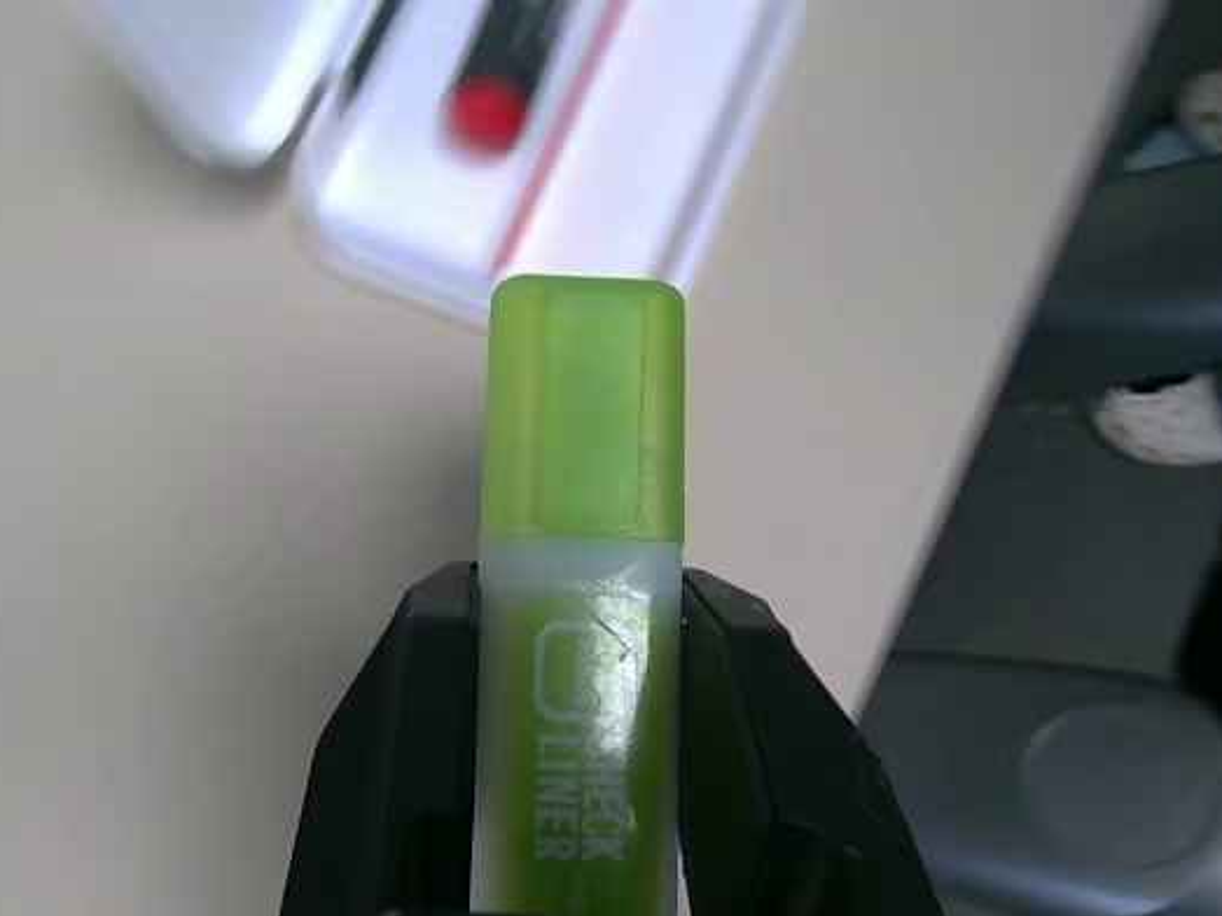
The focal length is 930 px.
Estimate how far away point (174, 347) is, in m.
0.201
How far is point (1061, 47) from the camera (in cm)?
21.5
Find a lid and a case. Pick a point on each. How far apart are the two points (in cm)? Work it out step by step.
Lid: at (587, 351), depth ~ 10.6 cm
Case: at (613, 185), depth ~ 20.8 cm
Gap in the image plane ~ 6.3 cm
Depth gap = 20.8 - 10.6 = 10.2 cm
Distance = sqrt(gap in the image plane**2 + depth gap**2) = sqrt(6.3**2 + 10.2**2) = 12.0 cm
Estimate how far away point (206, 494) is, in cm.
19.5
